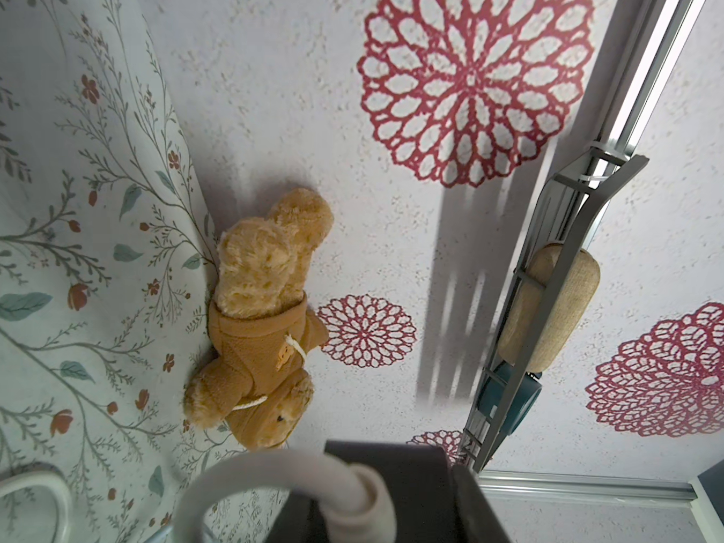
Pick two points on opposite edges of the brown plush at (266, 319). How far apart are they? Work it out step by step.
Actual span ≈ 27.8 cm
Edges: (239, 441), (296, 189)
Apparent span = √((296 − 239)² + (441 − 189)²) = 258 px
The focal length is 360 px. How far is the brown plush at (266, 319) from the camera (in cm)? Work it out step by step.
Distance from the camera = focal length × actual span ÷ apparent span = 360 × 27.8 ÷ 258 = 38.8 cm
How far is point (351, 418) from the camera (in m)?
0.756
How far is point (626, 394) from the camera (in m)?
0.647
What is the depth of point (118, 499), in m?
0.267
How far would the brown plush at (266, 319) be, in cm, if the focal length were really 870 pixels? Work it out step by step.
Distance from the camera = focal length × actual span ÷ apparent span = 870 × 27.8 ÷ 258 = 93.7 cm
